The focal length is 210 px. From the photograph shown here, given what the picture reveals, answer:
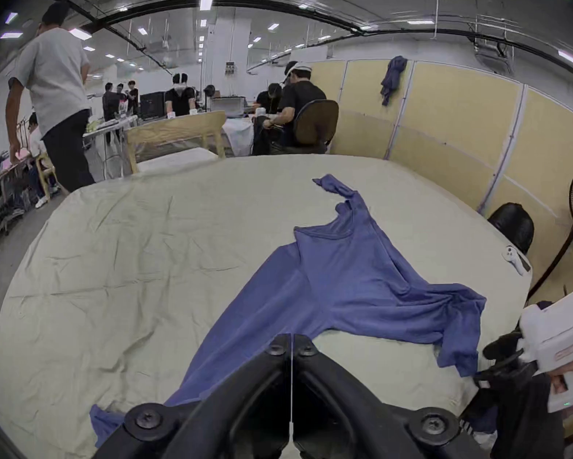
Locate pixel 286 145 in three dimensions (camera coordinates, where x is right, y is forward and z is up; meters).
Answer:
(-0.004, 1.597, 0.679)

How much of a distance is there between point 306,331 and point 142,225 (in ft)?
1.636

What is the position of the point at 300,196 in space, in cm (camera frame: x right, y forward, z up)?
(4.5, 66.3, 10.6)

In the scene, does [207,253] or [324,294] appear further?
[207,253]

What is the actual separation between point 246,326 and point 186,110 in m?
2.969

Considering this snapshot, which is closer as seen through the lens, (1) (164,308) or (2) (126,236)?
(1) (164,308)

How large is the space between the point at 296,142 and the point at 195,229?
1.288m

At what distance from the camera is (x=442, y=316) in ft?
0.921

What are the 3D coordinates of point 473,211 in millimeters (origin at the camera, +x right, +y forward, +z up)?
(994, 806, 119)

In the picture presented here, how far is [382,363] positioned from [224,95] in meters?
6.569

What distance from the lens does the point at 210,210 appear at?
0.559m

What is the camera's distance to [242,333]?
28.5 cm

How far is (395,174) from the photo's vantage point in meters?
1.036

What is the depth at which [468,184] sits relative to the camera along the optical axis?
1.049m

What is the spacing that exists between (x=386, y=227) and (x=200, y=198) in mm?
568

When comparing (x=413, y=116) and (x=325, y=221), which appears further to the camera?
(x=413, y=116)

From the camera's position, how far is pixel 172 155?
110.5cm

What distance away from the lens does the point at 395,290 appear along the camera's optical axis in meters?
0.366

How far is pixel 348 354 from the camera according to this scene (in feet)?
0.885

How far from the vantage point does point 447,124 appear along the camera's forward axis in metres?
1.108

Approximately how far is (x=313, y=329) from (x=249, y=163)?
778mm

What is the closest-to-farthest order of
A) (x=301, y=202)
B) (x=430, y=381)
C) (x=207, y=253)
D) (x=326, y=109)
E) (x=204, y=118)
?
(x=430, y=381)
(x=207, y=253)
(x=301, y=202)
(x=204, y=118)
(x=326, y=109)

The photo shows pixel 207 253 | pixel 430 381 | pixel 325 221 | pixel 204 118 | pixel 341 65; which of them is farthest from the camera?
pixel 341 65
